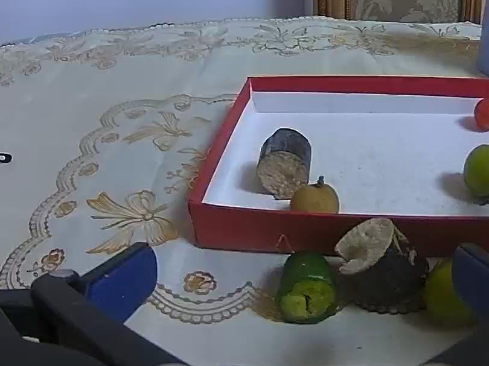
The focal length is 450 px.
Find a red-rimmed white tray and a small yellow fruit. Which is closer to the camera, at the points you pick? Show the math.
Red-rimmed white tray: at (439, 227), depth ≈ 23.0 cm
Small yellow fruit: at (314, 198), depth ≈ 26.0 cm
Compare the depths: 23.0 < 26.0
Closer: red-rimmed white tray
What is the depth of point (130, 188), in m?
0.31
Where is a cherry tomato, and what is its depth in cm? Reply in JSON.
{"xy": [488, 113], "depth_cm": 36.5}
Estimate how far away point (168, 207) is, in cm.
29.1
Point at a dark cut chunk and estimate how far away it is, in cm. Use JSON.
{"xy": [285, 160], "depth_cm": 29.0}
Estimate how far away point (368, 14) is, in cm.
97.8
